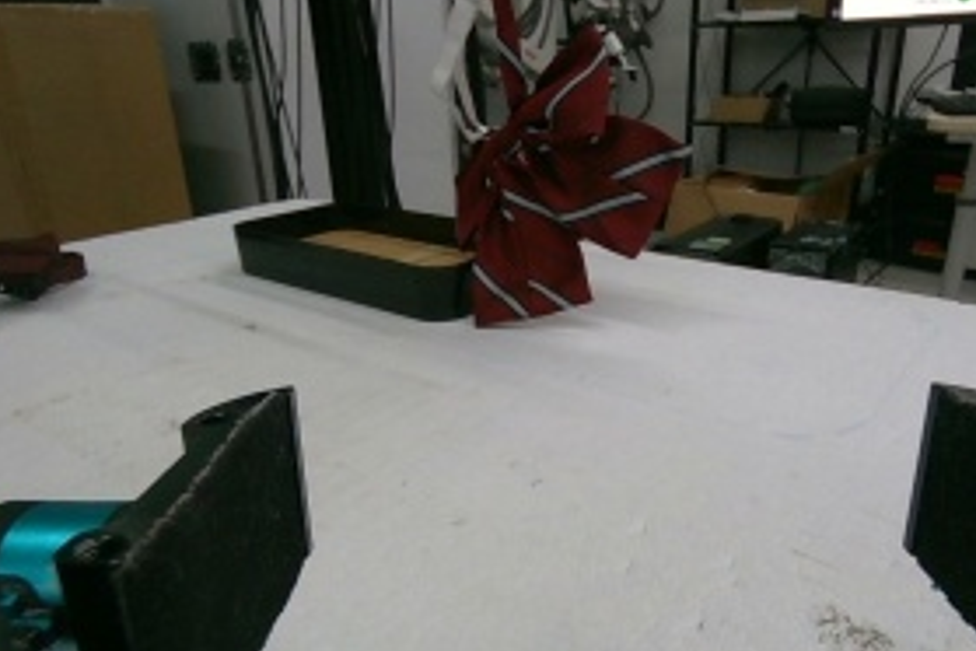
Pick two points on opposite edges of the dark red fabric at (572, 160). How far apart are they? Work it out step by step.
True size ≈ 13.8 cm
Edges: (548, 313), (593, 29)
Apparent size = √((593 - 548)² + (313 - 29)²) = 288 px
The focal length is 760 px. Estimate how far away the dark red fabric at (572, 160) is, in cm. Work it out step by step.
Depth = focal length · true size / apparent size = 760 · 13.8 / 288 = 36.4 cm
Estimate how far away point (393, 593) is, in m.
0.210
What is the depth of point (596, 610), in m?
0.202
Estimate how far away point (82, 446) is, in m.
0.291
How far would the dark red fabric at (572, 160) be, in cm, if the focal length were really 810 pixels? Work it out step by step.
Depth = focal length · true size / apparent size = 810 · 13.8 / 288 = 38.8 cm
